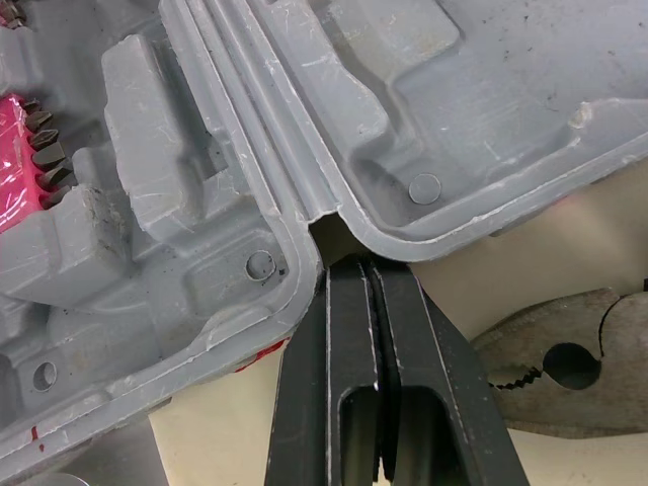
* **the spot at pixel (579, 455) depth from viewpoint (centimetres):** 8.4
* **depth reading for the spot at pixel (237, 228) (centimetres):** 10.5
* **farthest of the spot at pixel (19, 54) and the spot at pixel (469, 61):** spot at pixel (19, 54)
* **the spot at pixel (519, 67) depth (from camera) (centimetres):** 10.0
